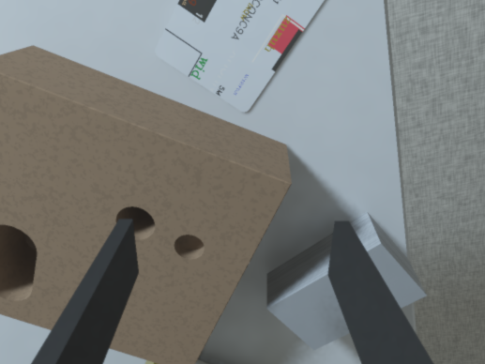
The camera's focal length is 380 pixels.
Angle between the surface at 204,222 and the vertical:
90 degrees
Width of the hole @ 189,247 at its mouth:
1.5 cm
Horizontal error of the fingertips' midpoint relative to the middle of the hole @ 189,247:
4.5 cm
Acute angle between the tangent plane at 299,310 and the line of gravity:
90 degrees
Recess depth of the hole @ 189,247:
0.7 cm
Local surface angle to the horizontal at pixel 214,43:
0 degrees
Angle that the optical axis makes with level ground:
62 degrees
